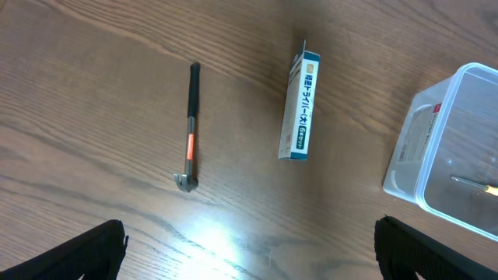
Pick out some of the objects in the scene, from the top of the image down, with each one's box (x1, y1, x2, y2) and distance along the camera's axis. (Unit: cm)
1. white and blue box: [279, 40, 320, 160], 30.4 cm
2. black hammer: [174, 62, 200, 192], 31.8 cm
3. clear plastic container: [384, 63, 498, 241], 38.8 cm

